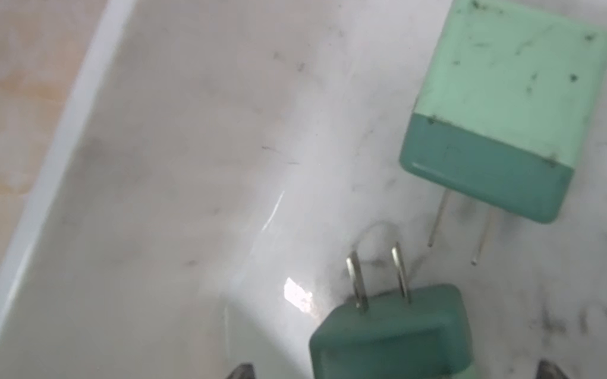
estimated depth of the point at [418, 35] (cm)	11.8
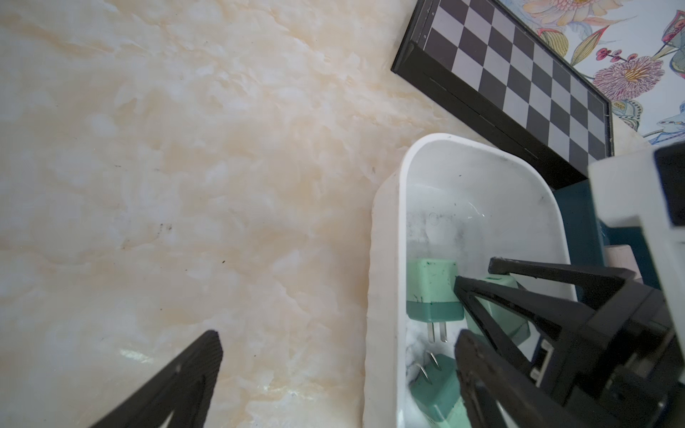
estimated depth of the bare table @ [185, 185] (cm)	17.1
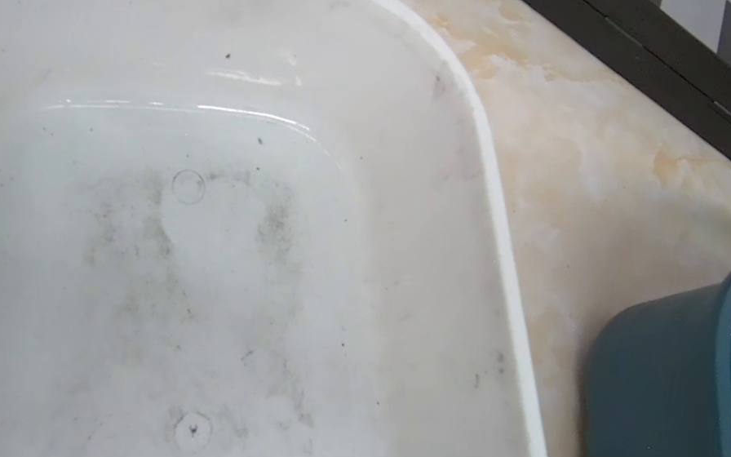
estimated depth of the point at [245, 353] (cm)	18.7
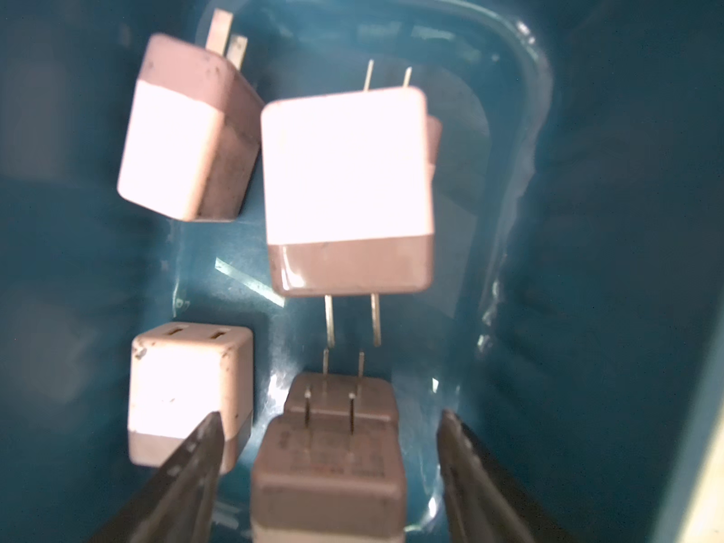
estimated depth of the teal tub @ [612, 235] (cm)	8.9
